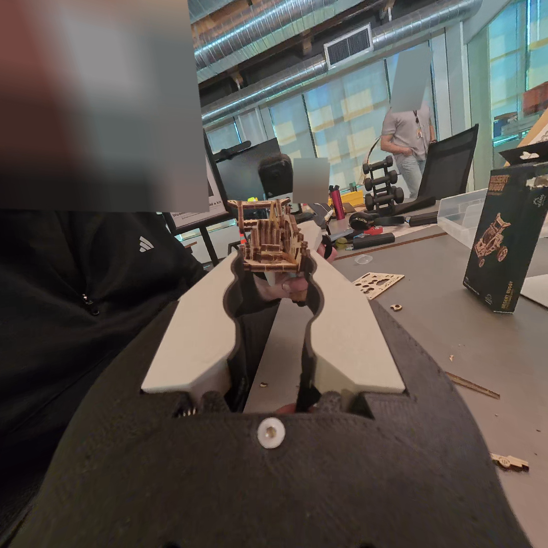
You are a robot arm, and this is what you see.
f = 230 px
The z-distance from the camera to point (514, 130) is 381.5 centimetres.
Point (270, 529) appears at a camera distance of 3.8 centimetres.
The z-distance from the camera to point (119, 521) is 3.8 centimetres.
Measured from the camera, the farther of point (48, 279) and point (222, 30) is point (222, 30).
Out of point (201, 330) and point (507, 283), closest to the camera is point (201, 330).
